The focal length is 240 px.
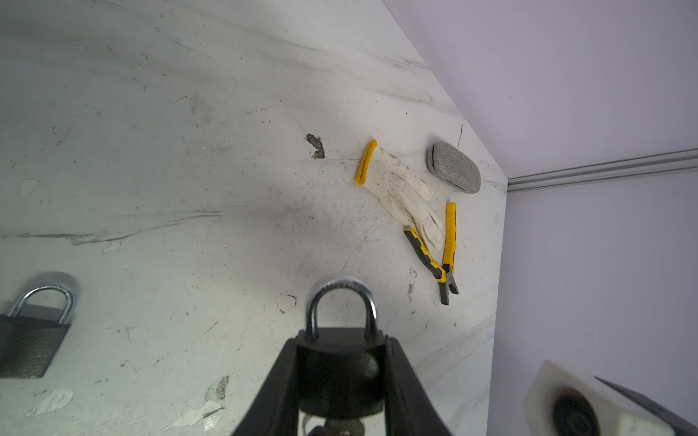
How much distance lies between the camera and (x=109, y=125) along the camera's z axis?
0.18m

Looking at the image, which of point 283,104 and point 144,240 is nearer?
point 144,240

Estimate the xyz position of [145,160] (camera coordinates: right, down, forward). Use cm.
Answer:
(-15.6, -4.0, 19.3)

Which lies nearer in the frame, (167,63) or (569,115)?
(167,63)

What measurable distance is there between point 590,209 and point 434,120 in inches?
17.99

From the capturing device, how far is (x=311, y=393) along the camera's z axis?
0.09m

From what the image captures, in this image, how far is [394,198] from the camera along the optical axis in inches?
14.28

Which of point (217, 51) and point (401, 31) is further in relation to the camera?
point (401, 31)

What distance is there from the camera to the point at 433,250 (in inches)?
16.47

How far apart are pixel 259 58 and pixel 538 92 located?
51.8 cm

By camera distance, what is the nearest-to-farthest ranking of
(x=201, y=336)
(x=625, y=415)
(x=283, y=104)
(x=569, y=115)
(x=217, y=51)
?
(x=625, y=415)
(x=201, y=336)
(x=217, y=51)
(x=283, y=104)
(x=569, y=115)

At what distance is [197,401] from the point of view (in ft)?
0.67

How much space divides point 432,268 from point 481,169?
0.31 m

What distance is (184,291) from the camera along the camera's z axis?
0.670 feet

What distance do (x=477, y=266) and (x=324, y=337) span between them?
54.9cm

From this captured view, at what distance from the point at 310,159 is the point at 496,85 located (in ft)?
1.42

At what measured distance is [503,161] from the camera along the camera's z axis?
2.168 ft

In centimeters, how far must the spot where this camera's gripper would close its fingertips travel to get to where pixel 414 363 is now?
35.4

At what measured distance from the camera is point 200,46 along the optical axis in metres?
0.22

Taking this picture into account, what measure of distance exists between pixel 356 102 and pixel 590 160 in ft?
2.03

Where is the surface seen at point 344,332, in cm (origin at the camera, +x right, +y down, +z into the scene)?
(0.0, 4.2, 9.4)

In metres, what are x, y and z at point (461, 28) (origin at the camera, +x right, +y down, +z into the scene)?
(0.201, -0.295, 0.416)

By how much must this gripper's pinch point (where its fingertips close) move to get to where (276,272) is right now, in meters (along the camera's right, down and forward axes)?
(-0.068, 0.005, 0.160)

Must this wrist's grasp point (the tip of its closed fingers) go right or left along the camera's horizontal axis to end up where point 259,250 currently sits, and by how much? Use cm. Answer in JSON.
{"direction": "left", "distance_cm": 8.3}

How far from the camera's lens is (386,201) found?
35.6 cm

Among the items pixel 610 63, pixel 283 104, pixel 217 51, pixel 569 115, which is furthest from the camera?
pixel 569 115

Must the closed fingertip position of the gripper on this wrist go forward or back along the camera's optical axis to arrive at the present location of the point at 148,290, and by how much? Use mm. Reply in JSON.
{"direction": "forward", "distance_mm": 96}
